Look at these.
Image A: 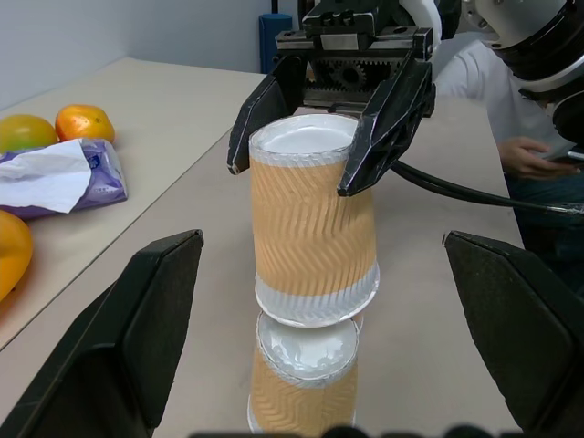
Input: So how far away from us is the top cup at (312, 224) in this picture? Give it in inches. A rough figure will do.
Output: 6
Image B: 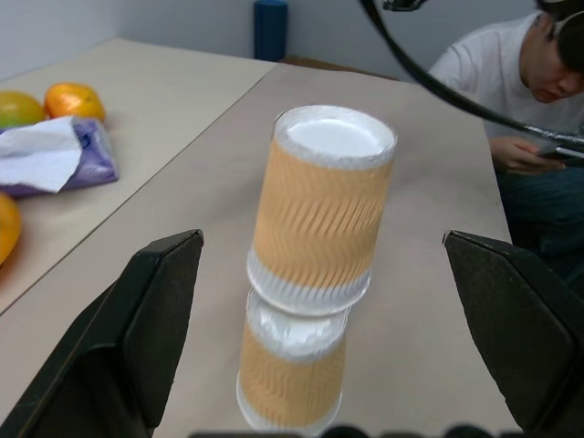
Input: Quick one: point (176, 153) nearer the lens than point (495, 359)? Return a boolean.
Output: False
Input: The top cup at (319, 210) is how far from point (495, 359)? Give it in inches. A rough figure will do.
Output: 3
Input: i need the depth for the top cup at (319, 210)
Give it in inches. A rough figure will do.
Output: 6
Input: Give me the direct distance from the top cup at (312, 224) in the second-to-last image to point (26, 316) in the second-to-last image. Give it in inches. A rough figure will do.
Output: 11
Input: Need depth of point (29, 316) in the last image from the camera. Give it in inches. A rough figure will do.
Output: 10
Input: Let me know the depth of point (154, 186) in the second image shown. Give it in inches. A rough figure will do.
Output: 16
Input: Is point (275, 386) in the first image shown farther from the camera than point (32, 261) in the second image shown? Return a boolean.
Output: False
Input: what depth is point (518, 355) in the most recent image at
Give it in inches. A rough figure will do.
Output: 3
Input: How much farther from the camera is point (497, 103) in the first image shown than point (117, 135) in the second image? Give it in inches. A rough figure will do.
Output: 17
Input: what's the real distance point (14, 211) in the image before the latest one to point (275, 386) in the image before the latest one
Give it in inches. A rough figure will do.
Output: 13
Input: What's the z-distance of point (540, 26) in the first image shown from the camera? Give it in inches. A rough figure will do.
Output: 9
